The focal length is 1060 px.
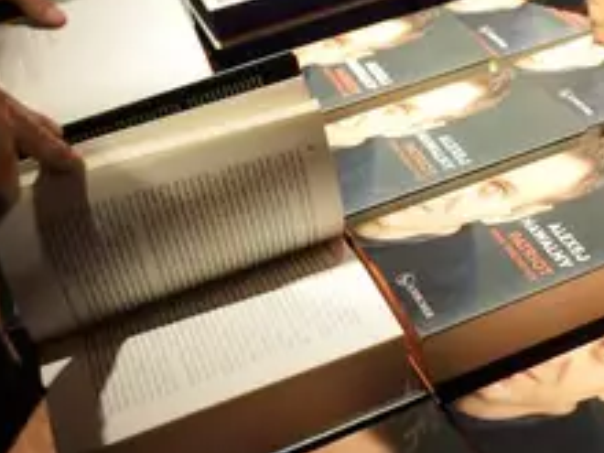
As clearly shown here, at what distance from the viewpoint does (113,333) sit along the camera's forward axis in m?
1.07

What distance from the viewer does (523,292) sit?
3.20 ft

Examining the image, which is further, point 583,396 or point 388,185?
point 388,185

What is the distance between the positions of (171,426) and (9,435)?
0.25 m

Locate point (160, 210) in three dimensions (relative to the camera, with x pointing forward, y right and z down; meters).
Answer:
(1.02, -0.14, -0.02)

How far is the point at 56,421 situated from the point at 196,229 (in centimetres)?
22

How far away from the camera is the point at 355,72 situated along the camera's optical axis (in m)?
1.41

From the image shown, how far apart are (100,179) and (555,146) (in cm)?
51

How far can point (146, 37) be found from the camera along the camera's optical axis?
150 cm

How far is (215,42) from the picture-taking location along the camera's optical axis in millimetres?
1534

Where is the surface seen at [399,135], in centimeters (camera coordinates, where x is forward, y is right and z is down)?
(126, 12, -11)

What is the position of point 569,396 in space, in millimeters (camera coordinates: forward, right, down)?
(917, 231, 146)

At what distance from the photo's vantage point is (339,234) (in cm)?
111

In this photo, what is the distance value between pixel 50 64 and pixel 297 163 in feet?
1.91

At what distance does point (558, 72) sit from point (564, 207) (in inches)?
13.1

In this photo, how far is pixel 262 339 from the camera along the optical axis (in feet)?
3.34

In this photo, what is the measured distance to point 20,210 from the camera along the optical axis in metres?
0.97

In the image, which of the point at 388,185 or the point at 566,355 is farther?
the point at 388,185

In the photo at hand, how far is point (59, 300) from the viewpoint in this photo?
1044 mm

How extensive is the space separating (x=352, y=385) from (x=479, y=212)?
0.79 ft
